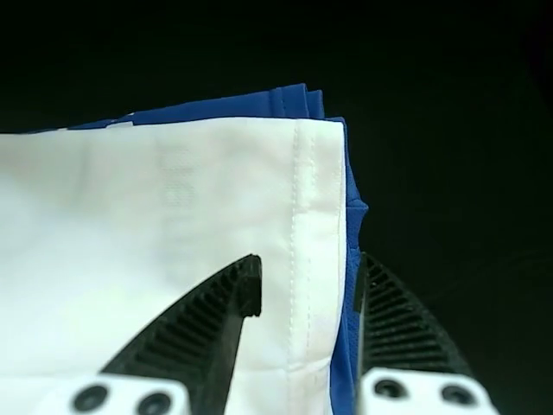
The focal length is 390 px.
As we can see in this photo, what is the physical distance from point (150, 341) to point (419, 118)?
0.799 ft

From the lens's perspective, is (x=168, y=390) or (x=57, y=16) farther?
(x=57, y=16)

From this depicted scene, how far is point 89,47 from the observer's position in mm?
240

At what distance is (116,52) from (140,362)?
0.22 meters

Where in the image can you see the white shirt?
(130,225)

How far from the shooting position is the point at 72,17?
0.24 meters

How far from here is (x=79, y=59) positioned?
23.8 centimetres

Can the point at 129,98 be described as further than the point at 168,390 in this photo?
Yes

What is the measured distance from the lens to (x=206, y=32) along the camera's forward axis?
25.9 centimetres

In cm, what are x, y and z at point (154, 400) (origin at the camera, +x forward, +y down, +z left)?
(7.3, 3.6, 2.2)

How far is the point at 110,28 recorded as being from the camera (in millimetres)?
246

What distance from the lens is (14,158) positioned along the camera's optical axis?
21.7cm

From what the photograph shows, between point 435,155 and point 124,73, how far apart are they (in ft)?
0.69

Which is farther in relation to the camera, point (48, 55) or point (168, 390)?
point (48, 55)

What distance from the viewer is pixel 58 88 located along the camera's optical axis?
0.23 m

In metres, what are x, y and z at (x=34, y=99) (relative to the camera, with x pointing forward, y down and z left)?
(0.227, -0.059, 0.137)

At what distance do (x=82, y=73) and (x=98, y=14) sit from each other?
41 mm

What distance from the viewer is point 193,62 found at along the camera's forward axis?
9.94 inches
